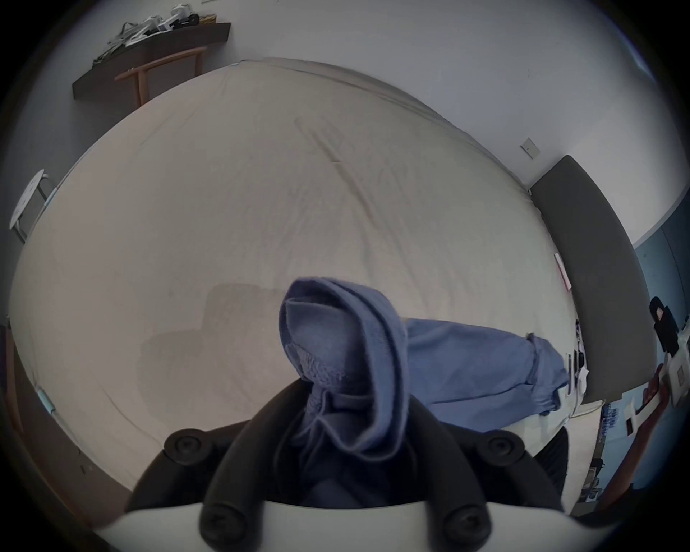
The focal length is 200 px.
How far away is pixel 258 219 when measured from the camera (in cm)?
21.1

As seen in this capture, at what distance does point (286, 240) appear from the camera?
0.213 metres

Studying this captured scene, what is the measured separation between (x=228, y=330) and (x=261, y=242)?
9.6 cm

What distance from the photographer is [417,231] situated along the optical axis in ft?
0.967

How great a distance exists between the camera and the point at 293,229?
0.222 m

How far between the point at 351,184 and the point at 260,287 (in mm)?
203

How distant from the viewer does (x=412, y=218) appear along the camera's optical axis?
304 mm

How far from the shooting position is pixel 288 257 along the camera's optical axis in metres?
0.206

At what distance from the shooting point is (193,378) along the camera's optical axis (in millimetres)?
129

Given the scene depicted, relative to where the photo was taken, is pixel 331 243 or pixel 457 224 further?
pixel 457 224

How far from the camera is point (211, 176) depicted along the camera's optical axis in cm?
21.2

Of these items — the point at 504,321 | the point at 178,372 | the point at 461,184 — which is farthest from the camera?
the point at 461,184

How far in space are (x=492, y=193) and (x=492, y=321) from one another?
518mm

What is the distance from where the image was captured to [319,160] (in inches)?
11.36

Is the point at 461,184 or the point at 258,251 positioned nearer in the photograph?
the point at 258,251

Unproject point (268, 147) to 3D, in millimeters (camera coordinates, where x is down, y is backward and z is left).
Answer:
(-206, -268, 122)

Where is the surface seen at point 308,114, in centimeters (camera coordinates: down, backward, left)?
(-35.7, -35.3, 8.2)

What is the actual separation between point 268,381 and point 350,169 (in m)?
0.315

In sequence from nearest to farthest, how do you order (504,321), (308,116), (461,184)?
(504,321), (308,116), (461,184)

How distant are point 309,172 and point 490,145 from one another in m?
1.395

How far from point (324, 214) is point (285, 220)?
0.166ft

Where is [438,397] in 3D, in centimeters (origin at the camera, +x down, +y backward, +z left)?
(14.0, -19.4, -10.8)

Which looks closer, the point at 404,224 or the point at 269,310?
the point at 269,310
